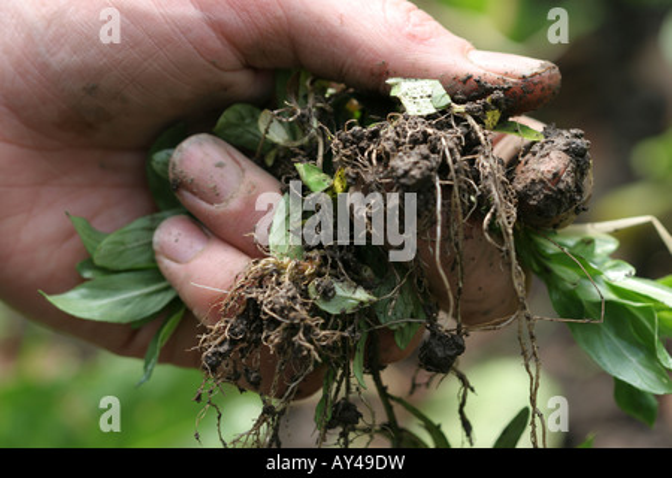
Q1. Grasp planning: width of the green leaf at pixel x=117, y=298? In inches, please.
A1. Approximately 0.5 inches.

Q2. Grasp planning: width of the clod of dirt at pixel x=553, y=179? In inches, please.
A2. Approximately 0.7 inches.

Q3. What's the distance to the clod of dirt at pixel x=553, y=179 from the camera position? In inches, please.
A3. Around 8.4 inches.

